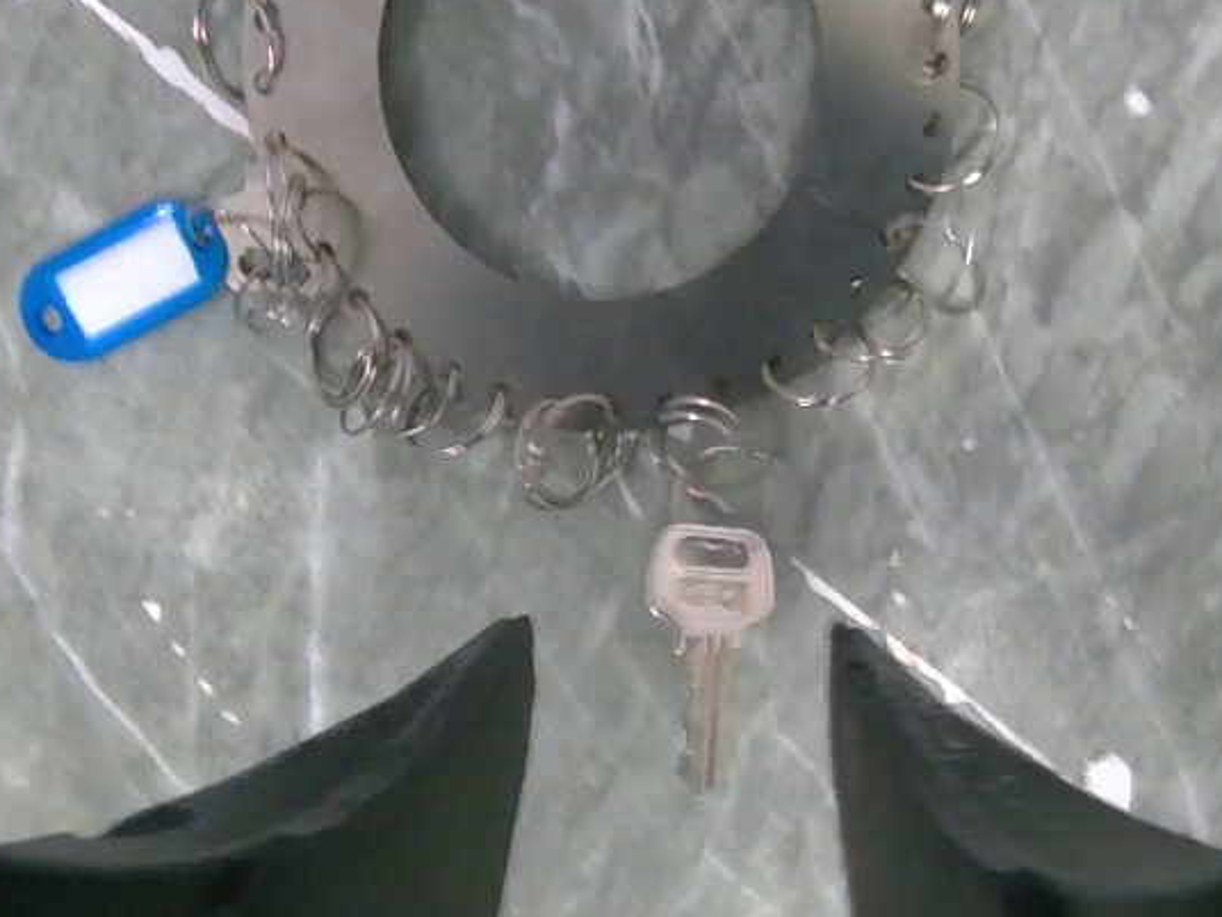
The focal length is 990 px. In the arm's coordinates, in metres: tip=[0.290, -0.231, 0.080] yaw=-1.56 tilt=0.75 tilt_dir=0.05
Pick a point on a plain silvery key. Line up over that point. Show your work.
Plain silvery key: pixel (712, 575)
Going straight down, the gripper lands at: (703, 573)
Gap right in the picture ≈ 0.002 m
Gap up in the picture ≈ 0.000 m
Picture right, in the arm's axes = (cos(yaw), sin(yaw)) = (cos(-1.56), sin(-1.56)) = (0.011, -1.000)
Picture up, in the arm's axes = (-sin(yaw), cos(yaw)) = (1.000, 0.011)
Move = gap right × picture right + gap up × picture up = 0.002 × (0.011, -1.000) + 0.000 × (1.000, 0.011) = (0.000, -0.002) m
New position = tip + move = (0.290, -0.231) + (0.000, -0.002) = (0.290, -0.233) m
Length of the move = √(0.000² + (-0.002)²) = 0.002 m
Lined up already (within 0.02 m)? 0.002 < 0.02, so yes
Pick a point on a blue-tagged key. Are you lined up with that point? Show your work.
Blue-tagged key: pixel (142, 270)
Going straight down, the gripper lands at: (703, 573)
Gap right in the picture ≈ -0.116 m
Gap up in the picture ≈ 0.062 m
Picture right, in the arm's axes = (cos(yaw), sin(yaw)) = (cos(-1.56), sin(-1.56)) = (0.011, -1.000)
Picture up, in the arm's axes = (-sin(yaw), cos(yaw)) = (1.000, 0.011)
Move = gap right × picture right + gap up × picture up = -0.116 × (0.011, -1.000) + 0.062 × (1.000, 0.011) = (0.061, 0.117) m
New position = tip + move = (0.290, -0.231) + (0.061, 0.117) = (0.351, -0.114) m
Length of the move = √(0.061² + 0.117²) = 0.132 m
Lined up (within 0.02 m)? 0.132 ≥ 0.02, so no
